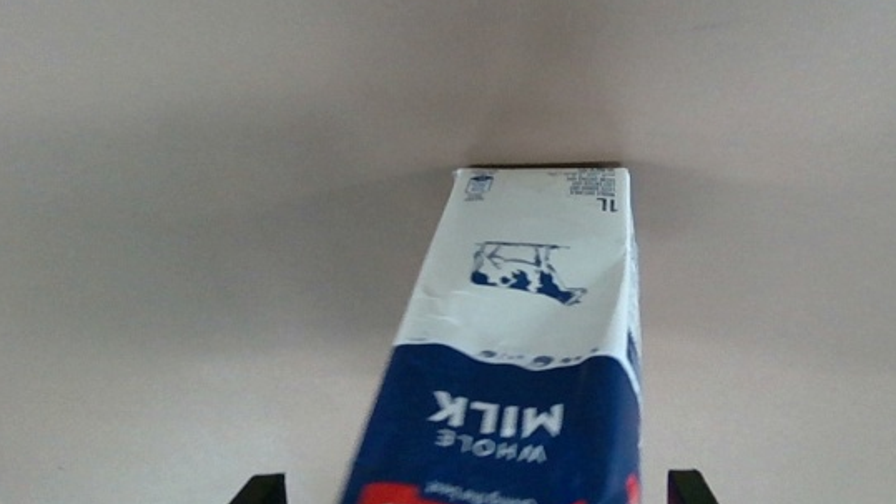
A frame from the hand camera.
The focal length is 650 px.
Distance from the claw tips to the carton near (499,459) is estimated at 7 millimeters.
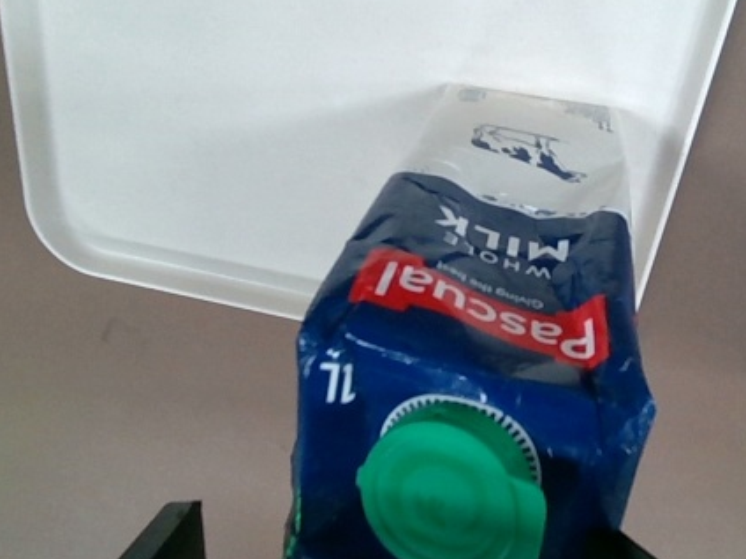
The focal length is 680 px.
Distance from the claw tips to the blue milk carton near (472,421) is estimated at 54 millimeters.
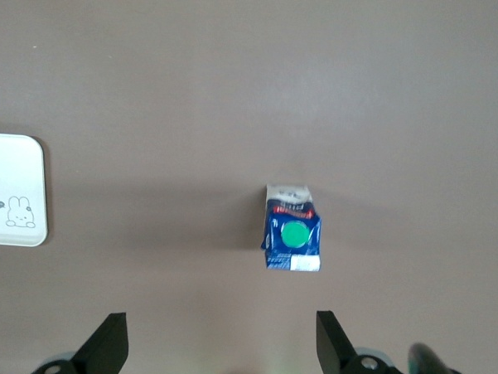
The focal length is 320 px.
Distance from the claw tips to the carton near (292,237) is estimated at 264 millimeters.
